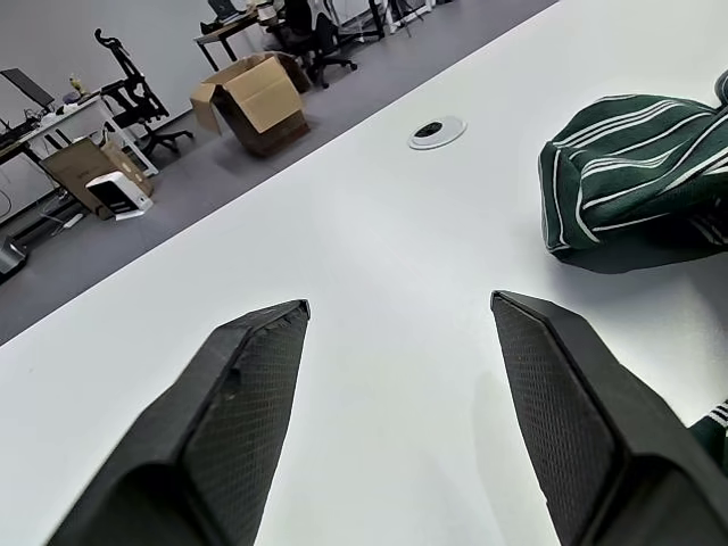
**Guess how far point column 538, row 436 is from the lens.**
0.073 m

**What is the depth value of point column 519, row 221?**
0.251 m

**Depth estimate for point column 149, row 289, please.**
0.362 m

